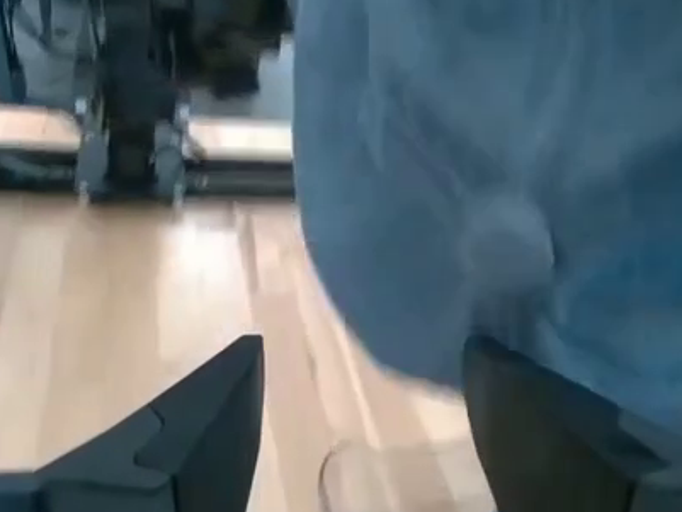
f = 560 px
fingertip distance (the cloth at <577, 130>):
6 cm
